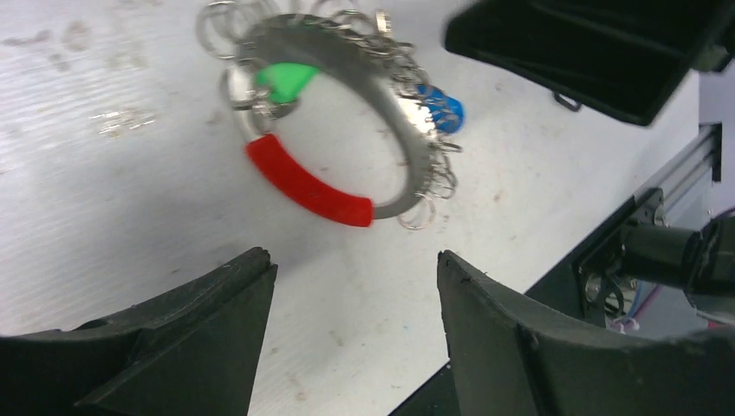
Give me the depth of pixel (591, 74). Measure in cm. 12.8
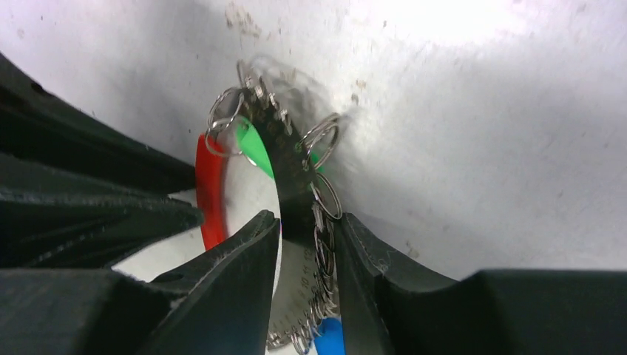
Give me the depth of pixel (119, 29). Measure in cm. 18.4
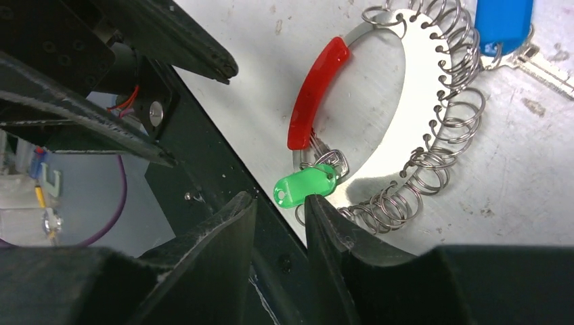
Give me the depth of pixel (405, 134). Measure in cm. 17.3
